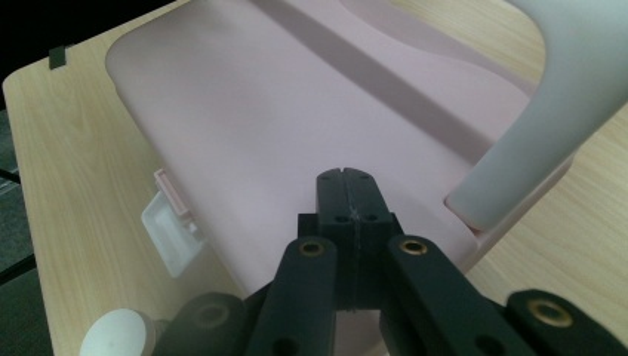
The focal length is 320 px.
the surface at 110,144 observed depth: 0.346 m
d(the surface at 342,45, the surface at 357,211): 0.116 m
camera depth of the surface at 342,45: 0.168 m
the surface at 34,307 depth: 0.334 m
